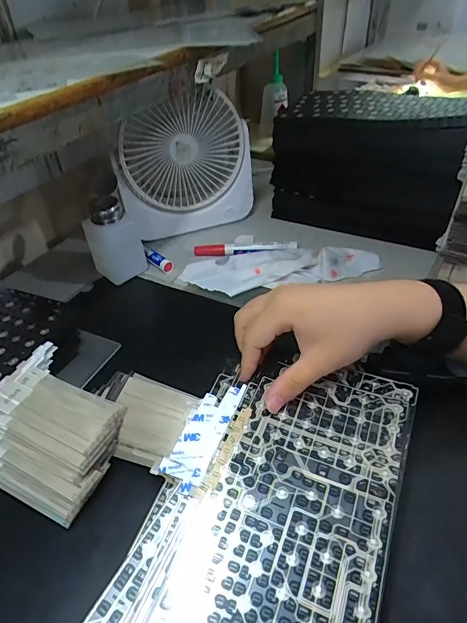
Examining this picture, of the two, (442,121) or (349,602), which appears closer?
(349,602)

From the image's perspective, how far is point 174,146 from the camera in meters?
0.52

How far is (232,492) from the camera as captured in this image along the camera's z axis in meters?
0.28

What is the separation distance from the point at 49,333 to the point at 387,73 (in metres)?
1.56

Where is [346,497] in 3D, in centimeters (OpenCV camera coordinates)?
(7.8, 12.8, 27.4)

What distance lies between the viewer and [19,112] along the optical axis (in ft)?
0.82

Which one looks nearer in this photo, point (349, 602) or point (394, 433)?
point (349, 602)

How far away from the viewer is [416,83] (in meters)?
1.25

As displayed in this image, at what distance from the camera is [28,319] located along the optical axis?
422mm

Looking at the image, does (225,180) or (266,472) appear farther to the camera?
(225,180)

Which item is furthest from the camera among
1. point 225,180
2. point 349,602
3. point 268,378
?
point 225,180

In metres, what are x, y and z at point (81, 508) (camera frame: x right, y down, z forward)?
(-0.114, 0.147, 0.299)

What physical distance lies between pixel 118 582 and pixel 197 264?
1.229 feet

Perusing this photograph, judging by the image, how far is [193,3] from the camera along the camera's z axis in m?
0.68

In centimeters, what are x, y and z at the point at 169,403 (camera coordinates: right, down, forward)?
(-5.4, 7.6, 33.3)

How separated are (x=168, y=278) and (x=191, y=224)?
0.12 meters

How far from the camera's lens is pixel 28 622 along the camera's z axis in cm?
25.9

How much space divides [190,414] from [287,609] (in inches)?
5.63

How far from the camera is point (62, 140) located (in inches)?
11.46

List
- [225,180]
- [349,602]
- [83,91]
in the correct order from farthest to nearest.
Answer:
1. [225,180]
2. [83,91]
3. [349,602]

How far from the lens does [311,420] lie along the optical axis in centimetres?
31.8

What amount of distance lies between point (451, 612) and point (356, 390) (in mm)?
153

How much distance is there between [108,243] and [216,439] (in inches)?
11.66
